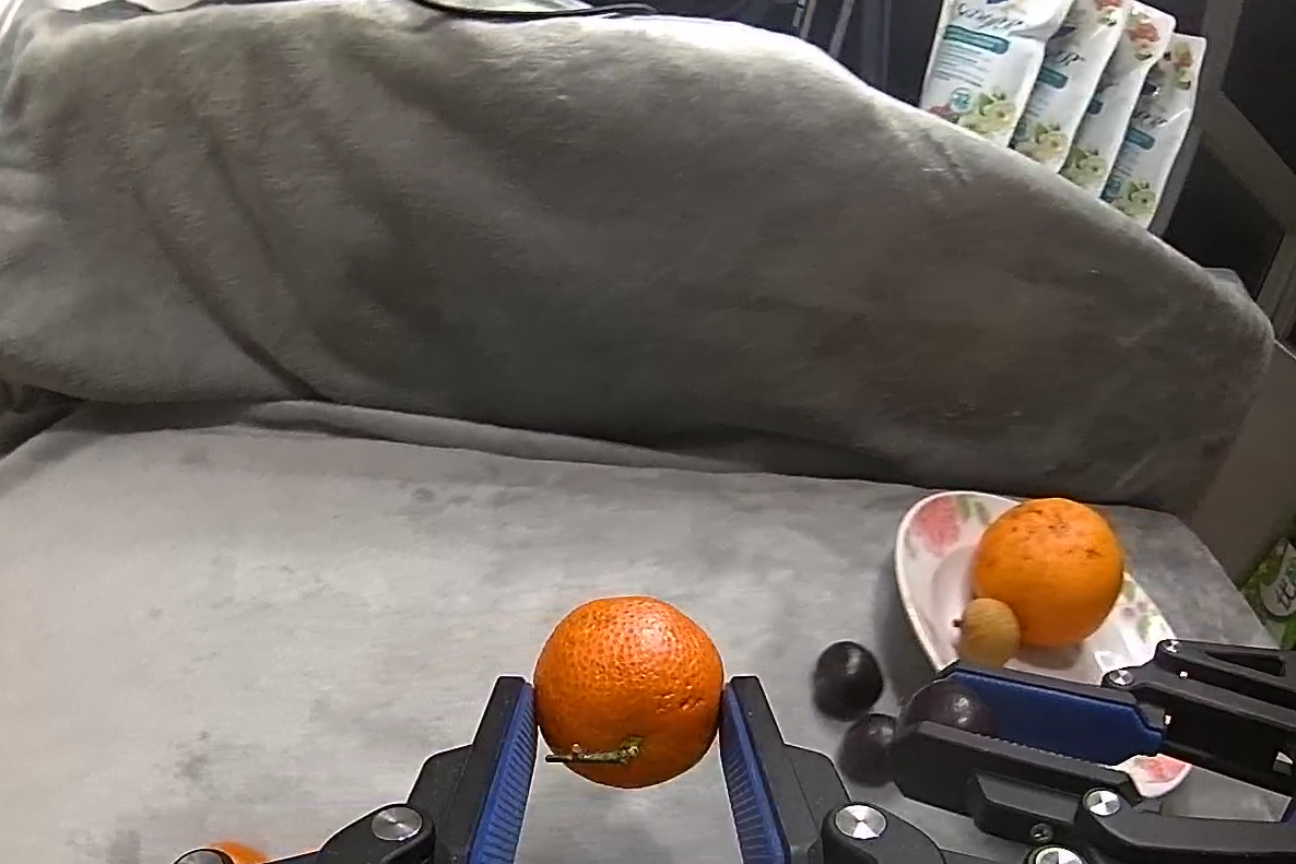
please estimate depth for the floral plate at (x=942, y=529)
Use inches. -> approximately 11.5 inches
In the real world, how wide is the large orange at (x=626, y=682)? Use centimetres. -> approximately 3.3 centimetres
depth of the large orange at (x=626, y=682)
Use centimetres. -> approximately 11.2 centimetres
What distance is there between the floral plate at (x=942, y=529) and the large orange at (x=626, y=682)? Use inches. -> approximately 9.3 inches
